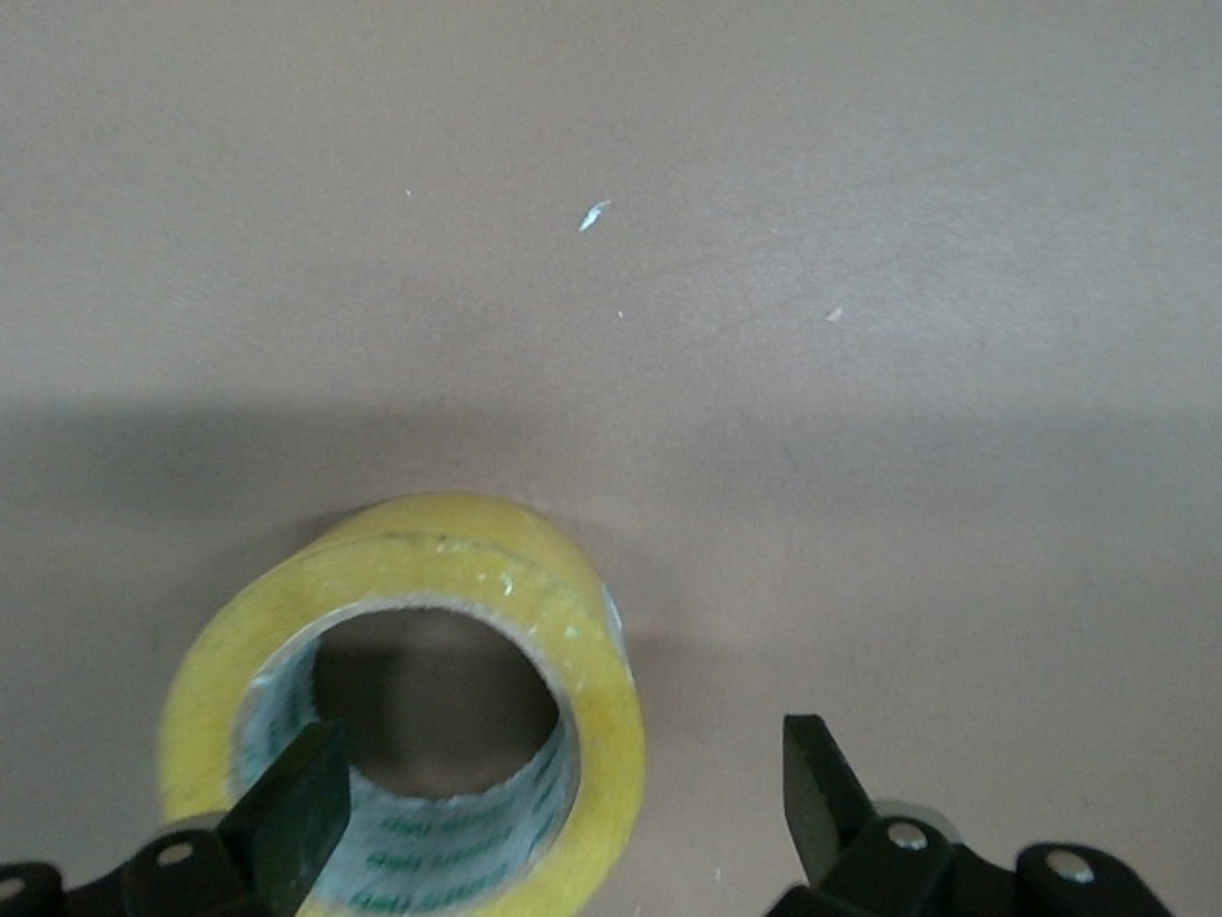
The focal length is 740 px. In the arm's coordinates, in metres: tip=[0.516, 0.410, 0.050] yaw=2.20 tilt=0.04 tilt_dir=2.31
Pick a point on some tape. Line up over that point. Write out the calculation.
Tape: pixel (527, 845)
Spot straight below the gripper: (567, 728)
Offset right in the picture ≈ -0.011 m
Offset up in the picture ≈ -0.035 m
Picture right, in the arm's axes = (cos(yaw), sin(yaw)) = (cos(2.20), sin(2.20)) = (-0.589, 0.808)
Picture up, in the arm's axes = (-sin(yaw), cos(yaw)) = (-0.808, -0.589)
Move = offset right × picture right + offset up × picture up = -0.011 × (-0.589, 0.808) + (-0.035) × (-0.808, -0.589) = (0.035, 0.012) m
Target = tip + move = (0.516, 0.410) + (0.035, 0.012) = (0.551, 0.422) m
Length of the move = √(0.035² + 0.012²) = 0.037 m
Lined up before the move (within 0.02 m)? 0.037 ≥ 0.02, so no
